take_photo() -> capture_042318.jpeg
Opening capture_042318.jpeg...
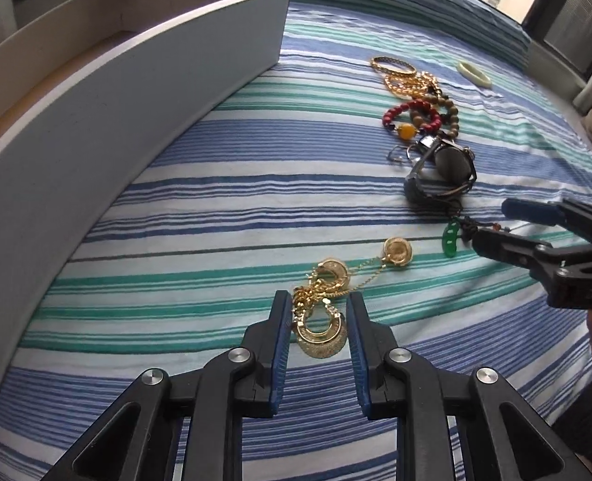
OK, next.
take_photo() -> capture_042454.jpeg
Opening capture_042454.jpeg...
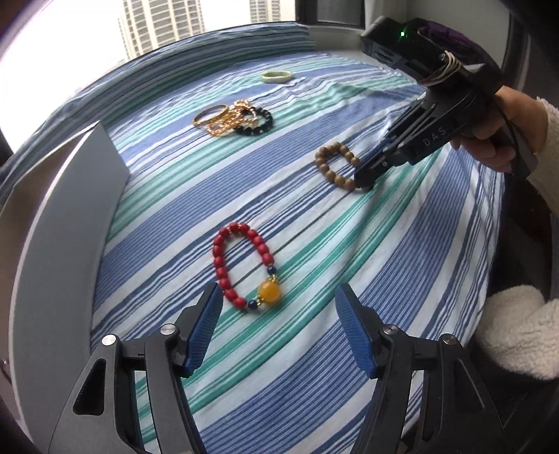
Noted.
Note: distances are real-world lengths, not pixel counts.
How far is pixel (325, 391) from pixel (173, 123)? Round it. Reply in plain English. Around 44 cm.
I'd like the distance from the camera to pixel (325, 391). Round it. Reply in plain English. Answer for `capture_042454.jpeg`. Looks like 12 cm.
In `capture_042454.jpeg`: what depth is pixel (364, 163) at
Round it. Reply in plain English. 19 cm.
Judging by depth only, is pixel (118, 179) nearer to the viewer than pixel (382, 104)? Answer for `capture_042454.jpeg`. yes
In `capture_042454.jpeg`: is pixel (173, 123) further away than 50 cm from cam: no
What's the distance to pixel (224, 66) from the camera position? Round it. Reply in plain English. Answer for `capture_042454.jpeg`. The depth is 50 cm.
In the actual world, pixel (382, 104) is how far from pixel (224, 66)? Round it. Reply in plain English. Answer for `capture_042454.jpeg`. About 47 cm.
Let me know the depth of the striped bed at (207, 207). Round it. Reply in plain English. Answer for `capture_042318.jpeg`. It's about 19 cm away.
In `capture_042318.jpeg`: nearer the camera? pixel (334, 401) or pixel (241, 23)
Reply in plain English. pixel (334, 401)
